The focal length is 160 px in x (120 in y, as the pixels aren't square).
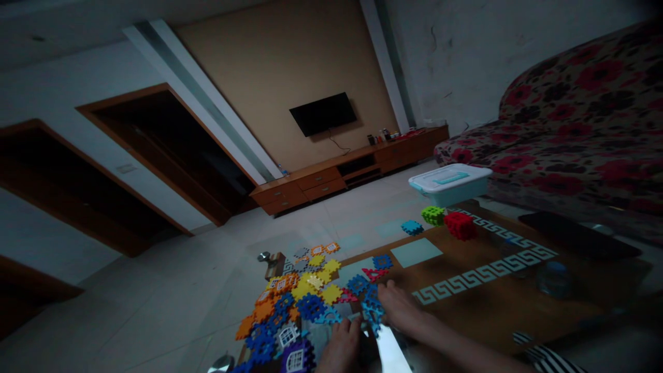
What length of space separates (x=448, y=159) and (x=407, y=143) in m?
0.94

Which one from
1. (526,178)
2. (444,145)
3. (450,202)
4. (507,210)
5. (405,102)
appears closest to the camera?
(450,202)

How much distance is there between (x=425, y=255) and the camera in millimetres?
473

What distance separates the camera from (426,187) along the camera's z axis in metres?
0.62

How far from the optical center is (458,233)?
1.526 feet

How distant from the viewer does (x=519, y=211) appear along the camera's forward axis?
3.106 feet

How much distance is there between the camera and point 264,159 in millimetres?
2074

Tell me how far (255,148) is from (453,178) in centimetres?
207.7

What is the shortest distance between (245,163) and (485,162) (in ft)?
7.56

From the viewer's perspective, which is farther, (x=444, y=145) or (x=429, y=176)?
(x=444, y=145)

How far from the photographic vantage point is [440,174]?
694 mm

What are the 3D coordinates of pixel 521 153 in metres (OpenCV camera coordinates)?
(0.996, -0.219, 0.895)

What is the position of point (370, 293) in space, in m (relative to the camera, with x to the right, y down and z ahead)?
(0.077, 0.367, 0.415)

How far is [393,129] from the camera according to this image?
248.6cm

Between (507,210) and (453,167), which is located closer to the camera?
(453,167)

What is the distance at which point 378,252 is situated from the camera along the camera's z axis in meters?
0.94

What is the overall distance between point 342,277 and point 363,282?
6.7cm

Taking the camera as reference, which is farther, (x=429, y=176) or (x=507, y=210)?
(x=507, y=210)

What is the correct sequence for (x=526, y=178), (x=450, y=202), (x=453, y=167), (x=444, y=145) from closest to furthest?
(x=450, y=202), (x=453, y=167), (x=526, y=178), (x=444, y=145)

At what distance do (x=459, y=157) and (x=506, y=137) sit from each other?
1.182 feet

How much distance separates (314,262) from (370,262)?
0.652ft

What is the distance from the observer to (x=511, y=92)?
1125 mm

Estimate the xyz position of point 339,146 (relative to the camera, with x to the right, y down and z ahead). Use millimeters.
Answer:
(-3, -664, 2236)
